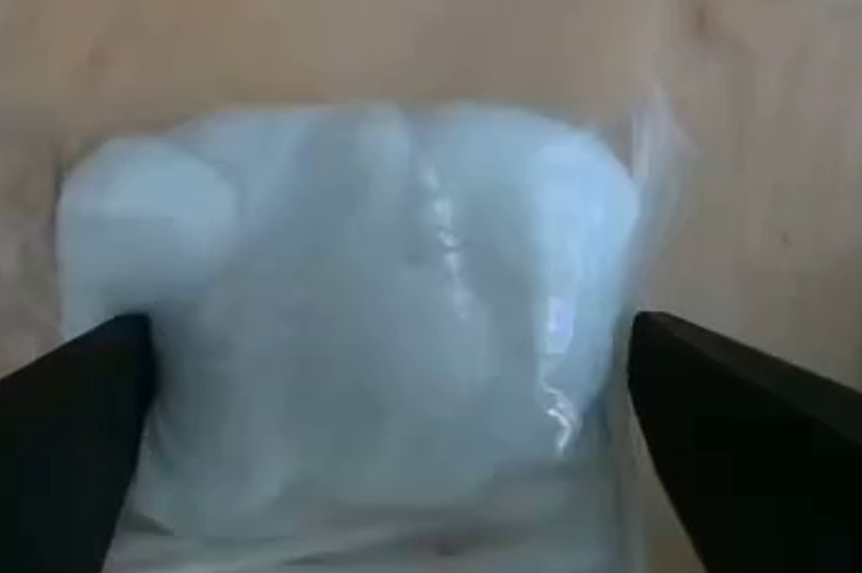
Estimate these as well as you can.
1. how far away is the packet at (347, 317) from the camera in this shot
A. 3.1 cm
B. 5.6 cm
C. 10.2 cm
C
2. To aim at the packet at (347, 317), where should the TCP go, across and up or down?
Left 0.8 cm and up 0.9 cm.
